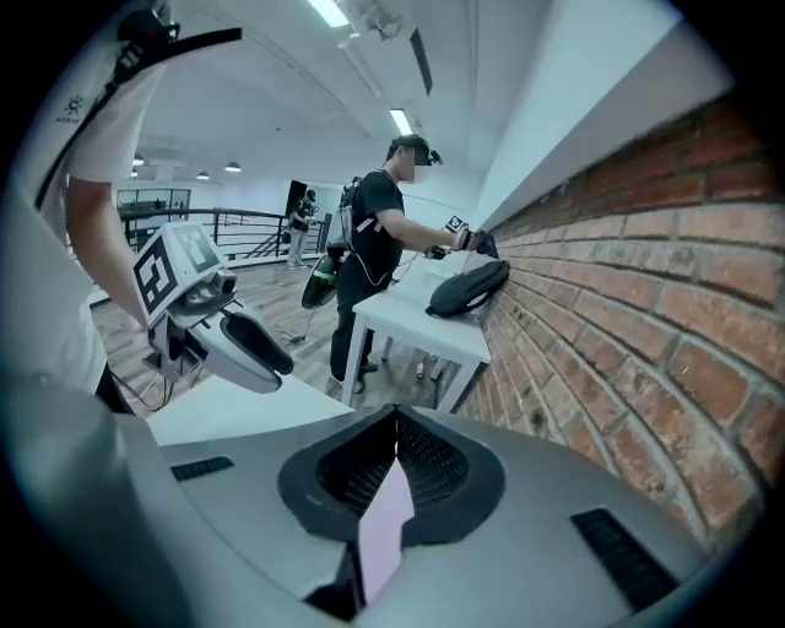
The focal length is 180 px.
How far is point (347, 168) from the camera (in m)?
3.479
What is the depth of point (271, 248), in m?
3.597
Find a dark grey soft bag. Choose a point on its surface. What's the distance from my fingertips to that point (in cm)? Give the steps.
Where the fingertips would meet: at (384, 403), depth ≈ 10.7 cm
Dark grey soft bag: at (467, 288), depth ≈ 83.2 cm
Forward = object depth - fingertip depth = 83.2 - 10.7 = 72.5 cm
Right of the fingertips ≈ 34.7 cm
Down from the fingertips ≈ -18.3 cm
Straight-line distance = √(forward² + right² + down²) = √(72.5² + 34.7² + (-18.3)²) = 82.4 cm
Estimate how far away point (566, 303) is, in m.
0.333
